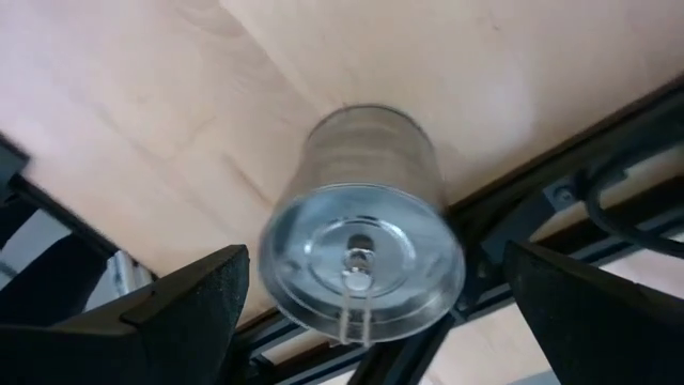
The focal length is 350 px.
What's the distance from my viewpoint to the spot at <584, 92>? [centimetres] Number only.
16.7

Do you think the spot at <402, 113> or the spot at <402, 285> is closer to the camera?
spot at <402, 285>

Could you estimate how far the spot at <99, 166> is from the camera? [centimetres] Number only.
22.6

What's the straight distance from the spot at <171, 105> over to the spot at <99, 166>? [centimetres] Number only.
7.6

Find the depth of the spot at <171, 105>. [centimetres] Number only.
19.7

